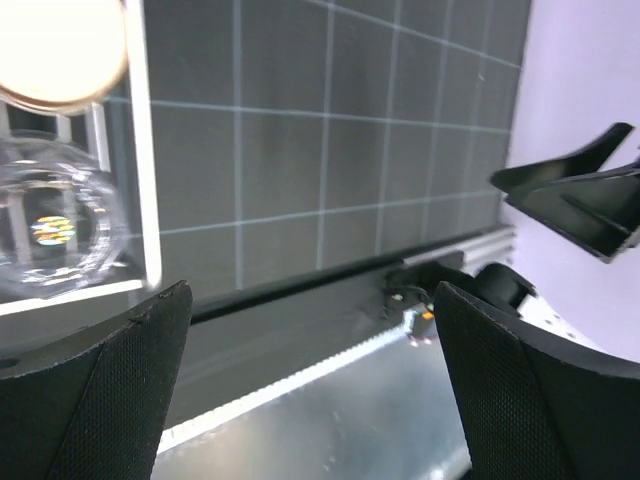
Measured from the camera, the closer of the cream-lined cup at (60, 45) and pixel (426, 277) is the cream-lined cup at (60, 45).
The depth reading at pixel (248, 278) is 41.4 centimeters.
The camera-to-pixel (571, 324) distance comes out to 76.8 centimeters.
